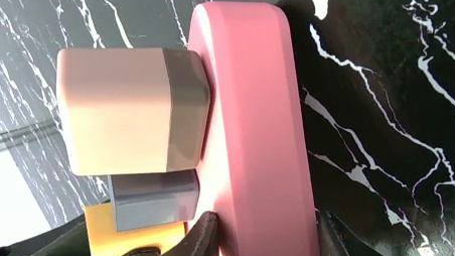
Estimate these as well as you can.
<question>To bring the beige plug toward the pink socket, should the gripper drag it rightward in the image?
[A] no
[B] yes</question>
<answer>[B]</answer>
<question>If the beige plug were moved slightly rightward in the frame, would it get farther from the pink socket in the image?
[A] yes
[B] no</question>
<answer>[B]</answer>
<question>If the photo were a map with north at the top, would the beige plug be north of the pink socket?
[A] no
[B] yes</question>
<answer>[B]</answer>
